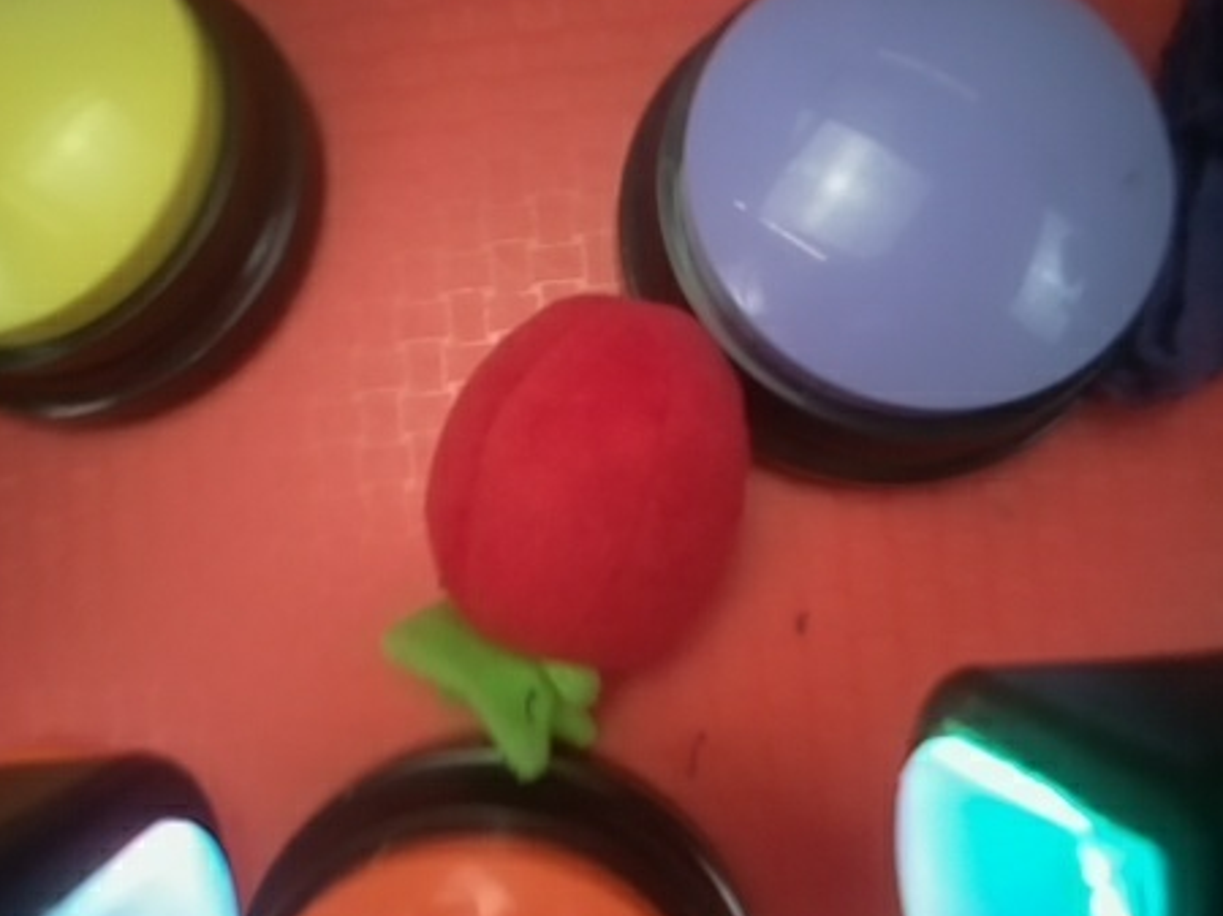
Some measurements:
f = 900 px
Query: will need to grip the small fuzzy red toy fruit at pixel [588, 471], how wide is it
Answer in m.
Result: around 0.045 m
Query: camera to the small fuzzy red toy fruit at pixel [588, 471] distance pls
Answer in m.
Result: around 0.117 m
